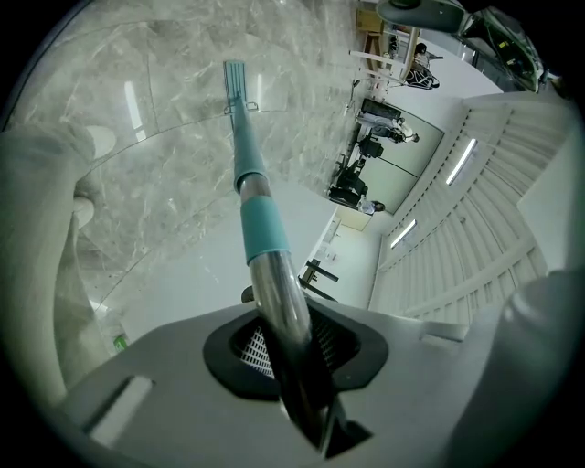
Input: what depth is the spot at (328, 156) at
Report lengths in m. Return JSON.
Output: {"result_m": 2.313}
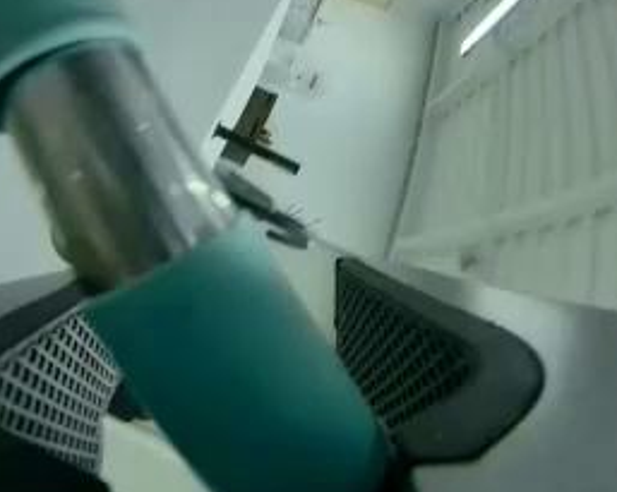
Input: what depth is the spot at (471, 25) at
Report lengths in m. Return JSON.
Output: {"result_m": 4.507}
